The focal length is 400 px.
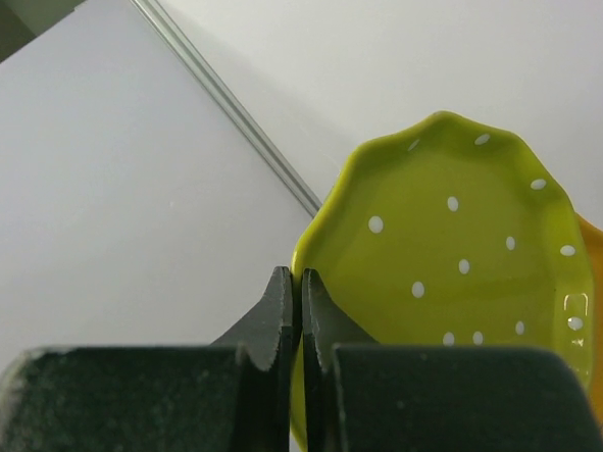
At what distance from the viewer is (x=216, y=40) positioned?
0.668 meters

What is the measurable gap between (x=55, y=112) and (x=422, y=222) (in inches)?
28.24

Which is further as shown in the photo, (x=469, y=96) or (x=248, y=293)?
(x=248, y=293)

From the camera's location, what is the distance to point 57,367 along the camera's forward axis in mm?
33

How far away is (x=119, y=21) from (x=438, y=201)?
750 millimetres

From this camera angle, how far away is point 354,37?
18.03 inches

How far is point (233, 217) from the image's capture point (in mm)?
817

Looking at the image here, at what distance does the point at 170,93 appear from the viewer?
759 millimetres

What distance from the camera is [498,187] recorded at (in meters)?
0.213

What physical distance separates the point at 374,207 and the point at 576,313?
5.33 inches

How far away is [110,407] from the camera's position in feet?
0.102

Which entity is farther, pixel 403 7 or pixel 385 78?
pixel 385 78

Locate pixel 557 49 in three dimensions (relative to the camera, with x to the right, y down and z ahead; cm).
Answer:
(20.7, -14.3, 31.8)

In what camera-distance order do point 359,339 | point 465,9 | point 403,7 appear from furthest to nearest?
point 403,7, point 465,9, point 359,339

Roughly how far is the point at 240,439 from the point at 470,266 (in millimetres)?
184

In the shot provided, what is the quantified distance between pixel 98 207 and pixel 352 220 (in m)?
0.669

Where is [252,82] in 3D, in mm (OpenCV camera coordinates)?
(-85, -249, 690)

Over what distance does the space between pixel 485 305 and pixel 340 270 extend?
88 millimetres

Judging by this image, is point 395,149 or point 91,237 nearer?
point 395,149

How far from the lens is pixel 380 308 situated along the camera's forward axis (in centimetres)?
17.2

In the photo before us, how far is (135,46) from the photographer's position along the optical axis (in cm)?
73.1

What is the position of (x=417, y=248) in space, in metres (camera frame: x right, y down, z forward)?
(0.054, 0.010, 0.186)

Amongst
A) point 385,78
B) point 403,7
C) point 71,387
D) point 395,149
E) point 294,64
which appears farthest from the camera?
point 294,64
